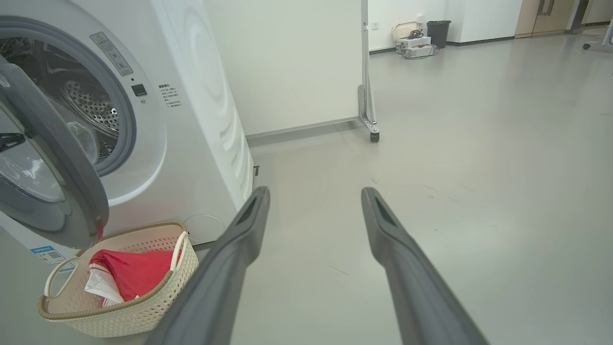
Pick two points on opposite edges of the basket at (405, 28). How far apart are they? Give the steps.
Real size ≈ 28.5 cm
Edges: (392, 34), (416, 25)
Size in the image = √((416 − 392)² + (34 − 25)²) = 26 px
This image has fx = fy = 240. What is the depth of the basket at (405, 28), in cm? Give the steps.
Distance = focal length × real size / size in the image = 240 × 28.5 / 26 = 263.1 cm
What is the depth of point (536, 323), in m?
0.396
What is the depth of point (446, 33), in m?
2.474
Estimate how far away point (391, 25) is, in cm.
277.3
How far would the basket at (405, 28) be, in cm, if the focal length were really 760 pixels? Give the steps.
Distance = focal length × real size / size in the image = 760 × 28.5 / 26 = 833.1 cm
